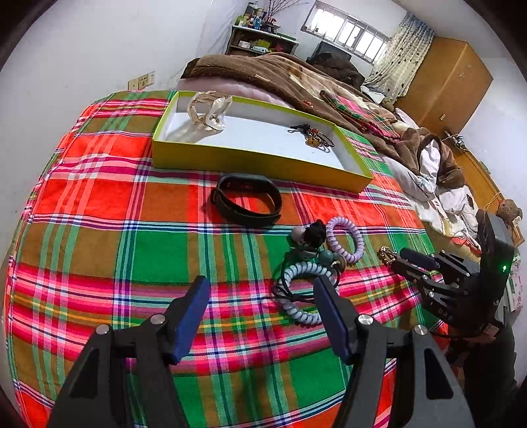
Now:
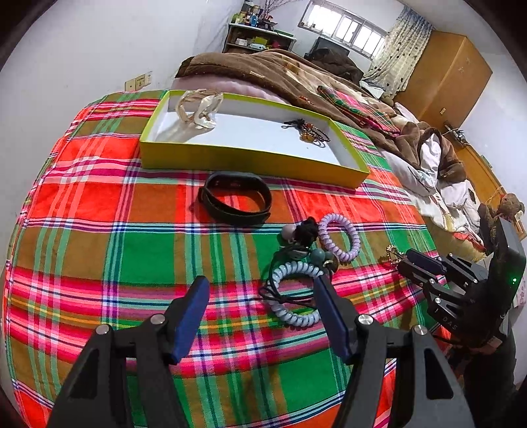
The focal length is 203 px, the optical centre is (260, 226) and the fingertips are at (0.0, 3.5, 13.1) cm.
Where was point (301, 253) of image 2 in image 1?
[311, 254]
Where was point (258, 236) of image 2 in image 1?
[268, 237]
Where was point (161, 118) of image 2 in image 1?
[170, 118]
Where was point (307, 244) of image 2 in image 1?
[316, 245]
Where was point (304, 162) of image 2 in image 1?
[311, 166]
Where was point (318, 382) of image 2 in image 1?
[323, 380]
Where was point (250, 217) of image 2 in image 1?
[261, 218]
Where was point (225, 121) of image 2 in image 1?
[233, 123]
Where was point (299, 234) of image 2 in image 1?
[308, 236]
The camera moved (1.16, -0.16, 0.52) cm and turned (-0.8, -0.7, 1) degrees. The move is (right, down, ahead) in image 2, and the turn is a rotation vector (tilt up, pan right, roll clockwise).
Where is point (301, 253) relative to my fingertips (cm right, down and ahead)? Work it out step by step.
Same point in image 1: (311, 254)
Lens distortion: small
Corrected for the turn = (311, 254) rotated by (0.8, 0.7, -1) degrees = (314, 250)
Shift in x = 314 - 301 = 13 px
Pixels from centre = 314 - 260 = 54 px
Depth = (focal length * move right - pixels from centre * move ahead) / shift = (203 * 1.16 - 54 * 0.52) / 13 = (235.48 - 28.08) / 13 = 207.4 / 13 = 16.0 cm
Right of the camera = (x - centre x) * depth / focal length = (301 - 260) * 16.0 / 203 = 3.2 cm
Down from the camera = (y - centre y) * depth / focal length = (253 - 226) * 16.0 / 203 = 2.1 cm
Offset = (right, down, depth) - fingertips = (3.2, 2.1, 16.0) - (0.0, 3.5, 13.1) = (3.2, -1.4, 2.9) cm
Would closing now pinch that exact spot? no
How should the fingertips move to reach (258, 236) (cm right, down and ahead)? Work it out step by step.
Same point in image 1: (268, 237)
Lens distortion: small
Corrected for the turn = (268, 237) rotated by (0.8, 0.7, -1) degrees = (271, 234)
Shift in x = 271 - 258 = 13 px
Pixels from centre = 271 - 260 = 11 px
Depth = (focal length * move right - pixels from centre * move ahead) / shift = (203 * 1.16 - 11 * 0.52) / 13 = (235.48 - 5.72) / 13 = 229.76 / 13 = 17.7 cm
Right of the camera = (x - centre x) * depth / focal length = (258 - 260) * 17.7 / 203 = -0.2 cm
Down from the camera = (y - centre y) * depth / focal length = (236 - 226) * 17.7 / 203 = 0.9 cm
Offset = (right, down, depth) - fingertips = (-0.2, 0.9, 17.7) - (0.0, 3.5, 13.1) = (-0.2, -2.6, 4.6) cm
Would closing now pinch that exact spot? no
